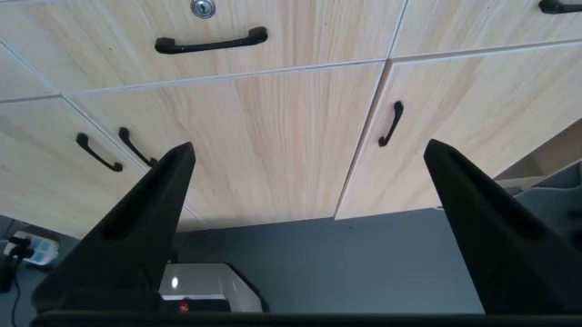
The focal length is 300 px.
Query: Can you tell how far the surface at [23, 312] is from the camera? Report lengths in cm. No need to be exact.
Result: 100 cm
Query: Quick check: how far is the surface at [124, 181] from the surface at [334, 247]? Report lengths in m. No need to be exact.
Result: 0.74 m
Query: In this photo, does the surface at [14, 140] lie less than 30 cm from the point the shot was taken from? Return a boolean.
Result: False
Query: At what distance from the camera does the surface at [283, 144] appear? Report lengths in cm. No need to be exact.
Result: 60 cm
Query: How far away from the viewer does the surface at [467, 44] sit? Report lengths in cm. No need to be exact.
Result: 42 cm
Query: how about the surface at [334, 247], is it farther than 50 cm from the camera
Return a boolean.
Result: True
